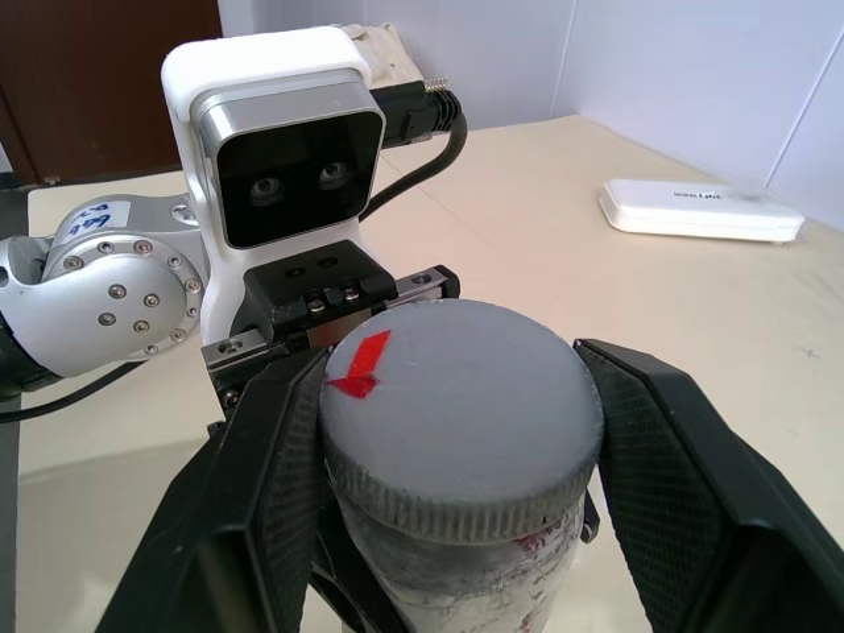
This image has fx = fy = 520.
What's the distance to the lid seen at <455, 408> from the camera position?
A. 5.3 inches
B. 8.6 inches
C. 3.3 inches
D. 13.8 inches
C
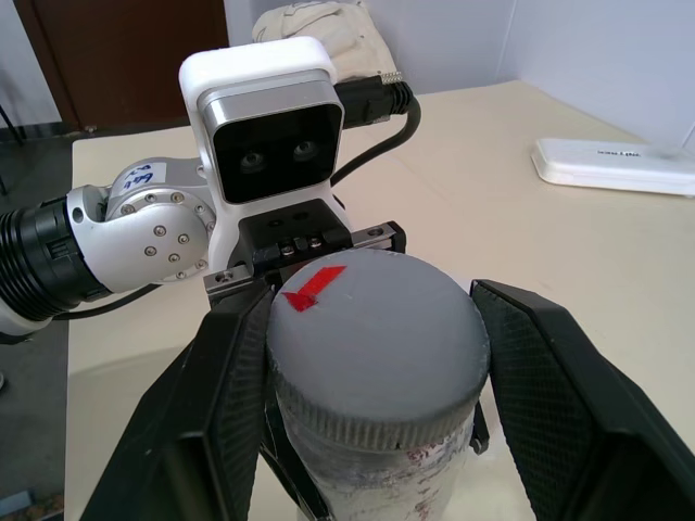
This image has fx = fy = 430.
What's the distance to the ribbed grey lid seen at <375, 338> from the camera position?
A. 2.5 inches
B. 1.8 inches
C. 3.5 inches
C
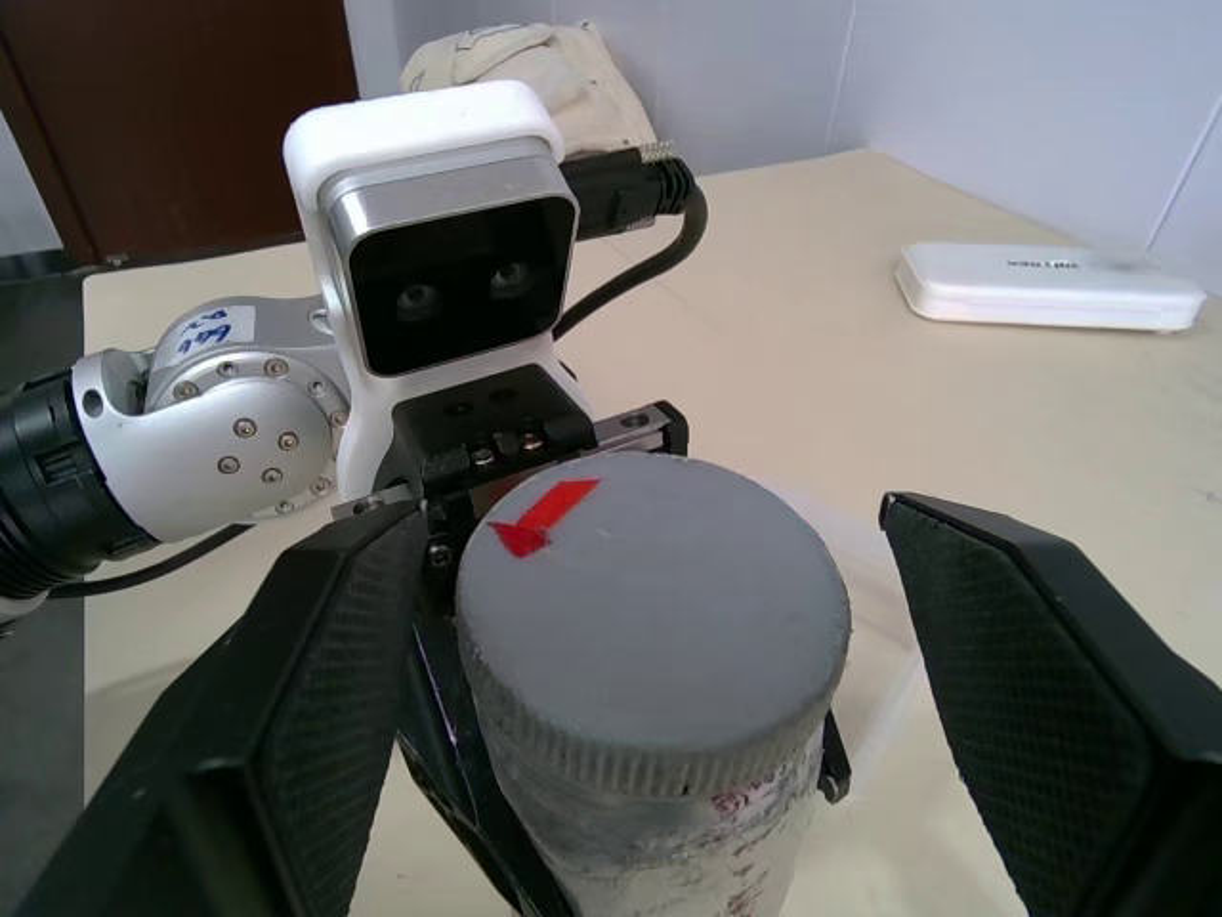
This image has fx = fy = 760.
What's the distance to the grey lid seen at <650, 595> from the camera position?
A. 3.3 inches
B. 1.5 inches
A
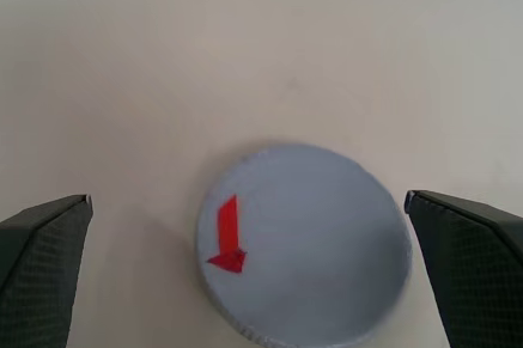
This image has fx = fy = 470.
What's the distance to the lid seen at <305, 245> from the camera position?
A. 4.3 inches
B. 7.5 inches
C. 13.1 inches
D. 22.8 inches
A
